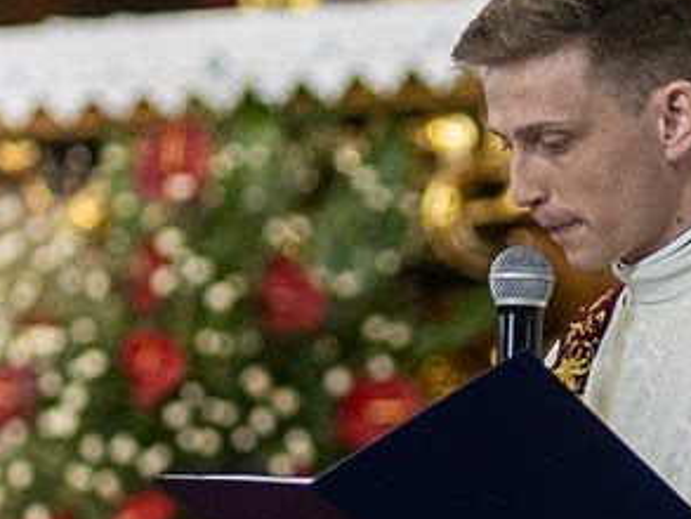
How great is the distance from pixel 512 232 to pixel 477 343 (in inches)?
24.0

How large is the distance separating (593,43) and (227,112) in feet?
17.9

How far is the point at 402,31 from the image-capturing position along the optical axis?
8954 mm

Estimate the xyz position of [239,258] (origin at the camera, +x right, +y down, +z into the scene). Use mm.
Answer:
(-161, -2, 8439)

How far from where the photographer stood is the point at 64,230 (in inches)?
346

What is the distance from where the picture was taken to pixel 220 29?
30.2 feet

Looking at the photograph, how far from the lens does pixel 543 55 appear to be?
3749mm

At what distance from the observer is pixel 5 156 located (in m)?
10.1

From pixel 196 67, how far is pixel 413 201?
27.9 inches

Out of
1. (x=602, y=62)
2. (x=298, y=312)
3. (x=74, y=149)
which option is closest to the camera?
(x=602, y=62)

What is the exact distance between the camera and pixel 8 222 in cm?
924

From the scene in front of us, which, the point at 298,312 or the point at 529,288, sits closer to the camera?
the point at 529,288

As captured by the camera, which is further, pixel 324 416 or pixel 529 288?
pixel 324 416

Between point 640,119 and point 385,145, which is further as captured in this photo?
point 385,145

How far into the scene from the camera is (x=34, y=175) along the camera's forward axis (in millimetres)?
10106

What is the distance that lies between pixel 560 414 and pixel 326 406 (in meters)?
4.91

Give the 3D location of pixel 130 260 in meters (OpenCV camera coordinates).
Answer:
(-0.33, 0.00, 8.55)

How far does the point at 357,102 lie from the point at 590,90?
5.63 metres

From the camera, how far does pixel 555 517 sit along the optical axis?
11.8 ft

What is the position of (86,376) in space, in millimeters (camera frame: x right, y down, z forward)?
(-391, 176, 8409)

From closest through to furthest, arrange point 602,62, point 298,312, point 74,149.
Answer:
point 602,62
point 298,312
point 74,149

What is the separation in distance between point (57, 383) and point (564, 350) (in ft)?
14.2

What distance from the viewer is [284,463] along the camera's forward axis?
27.2 ft
